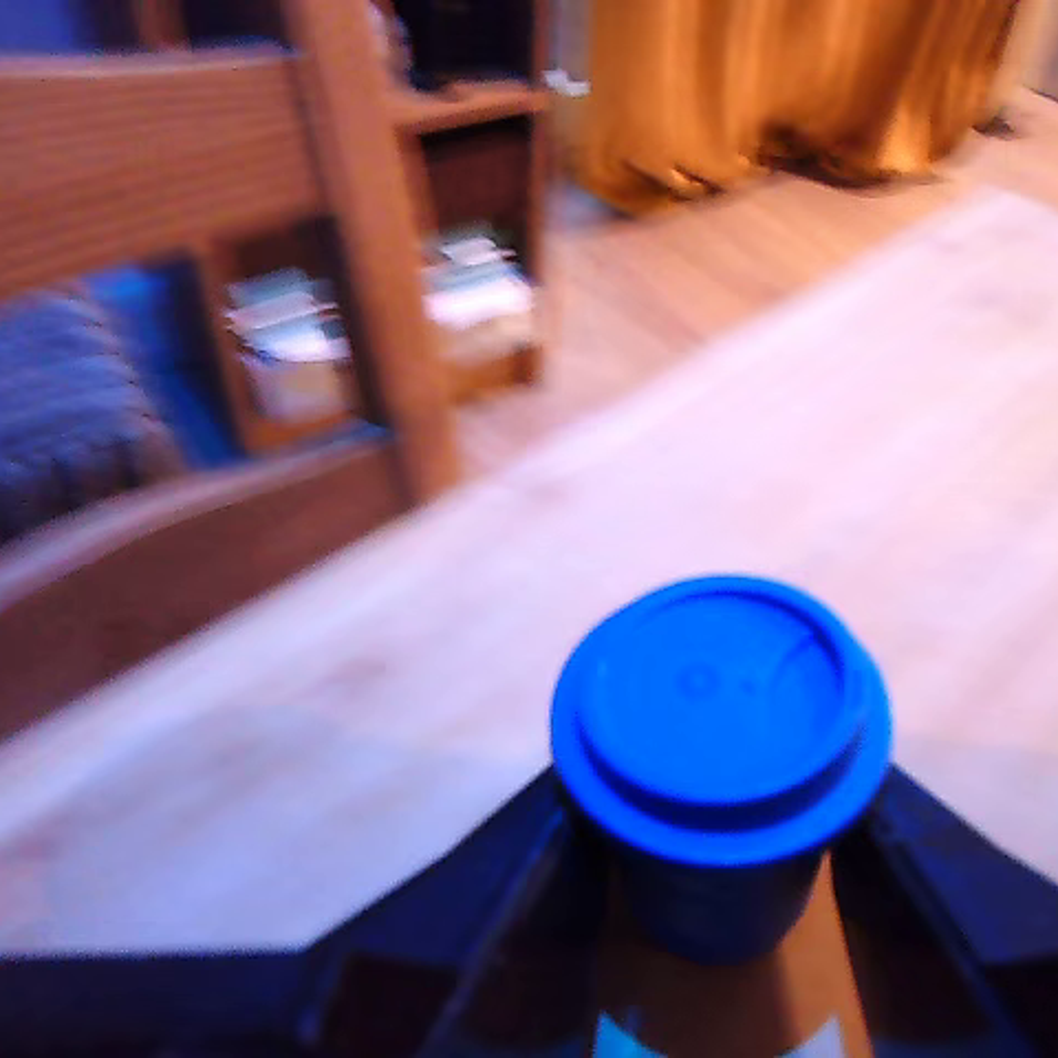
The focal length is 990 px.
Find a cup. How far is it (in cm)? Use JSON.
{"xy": [724, 739], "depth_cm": 8.9}
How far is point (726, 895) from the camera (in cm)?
9.6
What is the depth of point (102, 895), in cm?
12.9
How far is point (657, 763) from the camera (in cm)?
8.7
